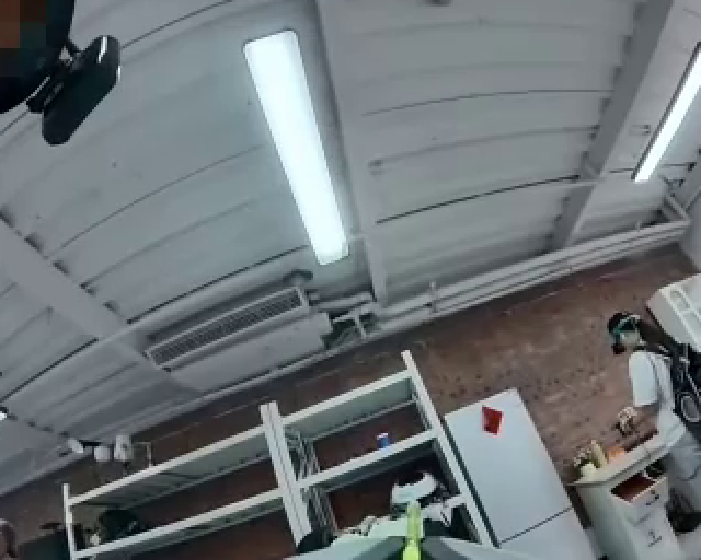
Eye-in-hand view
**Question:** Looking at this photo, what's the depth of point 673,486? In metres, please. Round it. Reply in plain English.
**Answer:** Roughly 1.4m from the viewpoint.

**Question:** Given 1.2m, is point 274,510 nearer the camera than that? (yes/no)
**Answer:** no

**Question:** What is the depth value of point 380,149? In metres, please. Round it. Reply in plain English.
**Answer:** The depth is 2.0m.

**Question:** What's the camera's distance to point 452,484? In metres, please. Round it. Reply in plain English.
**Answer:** Somewhere near 1.7m.

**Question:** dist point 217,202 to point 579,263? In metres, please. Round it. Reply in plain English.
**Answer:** The distance is about 3.1m.

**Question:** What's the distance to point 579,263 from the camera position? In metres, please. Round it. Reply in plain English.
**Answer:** I'd estimate 2.9m.

